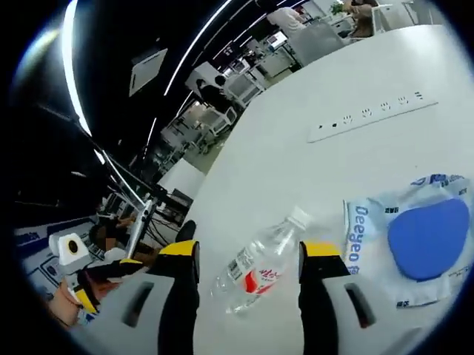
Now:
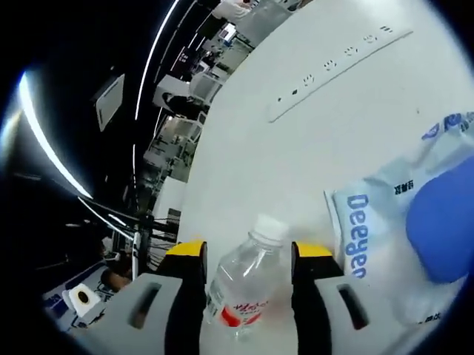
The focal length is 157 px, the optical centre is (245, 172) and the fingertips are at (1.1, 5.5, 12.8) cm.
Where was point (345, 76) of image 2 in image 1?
[375, 126]
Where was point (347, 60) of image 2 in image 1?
[381, 113]
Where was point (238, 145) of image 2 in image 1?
[273, 153]
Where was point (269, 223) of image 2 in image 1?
[300, 213]
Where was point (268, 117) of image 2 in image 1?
[307, 138]
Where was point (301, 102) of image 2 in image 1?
[337, 135]
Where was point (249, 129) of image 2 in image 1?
[286, 142]
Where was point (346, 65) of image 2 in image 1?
[379, 117]
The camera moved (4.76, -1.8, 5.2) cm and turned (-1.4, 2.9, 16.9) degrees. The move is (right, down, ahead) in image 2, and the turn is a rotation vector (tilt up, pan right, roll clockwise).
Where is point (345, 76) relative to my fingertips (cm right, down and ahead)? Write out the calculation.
Match in image 1: (375, 126)
Lens distortion: too large to triangulate
Depth ≈ 13.5 cm
Right of the camera ≈ 12.2 cm
Down from the camera ≈ -11.7 cm
From the fingertips = (right, down, depth) - fingertips = (12.2, -11.7, 13.5) - (1.1, 5.5, 12.8) = (11.1, -17.2, 0.7) cm
Between the fingers? no
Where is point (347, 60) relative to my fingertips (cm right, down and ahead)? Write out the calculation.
Match in image 1: (381, 113)
Lens distortion: noticeable, but triangulation still works here
With the camera's turn undone = (381, 113) rotated by (1.4, -2.9, -16.9) degrees = (347, 76)
Parallax in y = 76 - 60 = 16 px
Pixels from centre = 76 - 172 = -96 px
Depth = (focal length · move down - pixels from centre · move ahead) / parallax = (157 · (-1.8) - (-96) · 5.2) / 16 = (-282.6 - (-499.2)) / 16 = 216.6 / 16 = 13.5 cm
Right of the camera ≈ 13.7 cm
Down from the camera ≈ -15.1 cm
From the fingertips = (right, down, depth) - fingertips = (13.7, -15.1, 13.5) - (1.1, 5.5, 12.8) = (12.6, -20.6, 0.7) cm
Between the fingers? no
